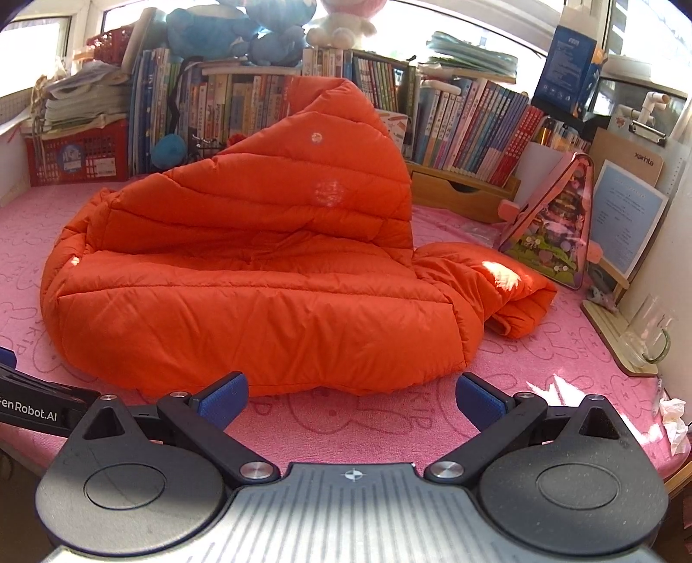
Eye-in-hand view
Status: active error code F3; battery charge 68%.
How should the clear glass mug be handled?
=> Gently, by its handle
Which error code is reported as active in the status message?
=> Error code F3
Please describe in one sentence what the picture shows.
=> A folded, puffy orange garment lies on a pink patterned cloth in front of rows of books and plush toys, with a two-fingered robotic gripper in the foreground.
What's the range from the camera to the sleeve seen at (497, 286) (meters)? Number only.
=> 0.35
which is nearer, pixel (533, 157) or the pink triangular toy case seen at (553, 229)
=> pink triangular toy case seen at (553, 229)
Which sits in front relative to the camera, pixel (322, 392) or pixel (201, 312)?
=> pixel (201, 312)
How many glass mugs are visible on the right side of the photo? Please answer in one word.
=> One
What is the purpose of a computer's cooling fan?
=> To prevent overheating
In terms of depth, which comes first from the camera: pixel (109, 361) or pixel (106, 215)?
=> pixel (109, 361)
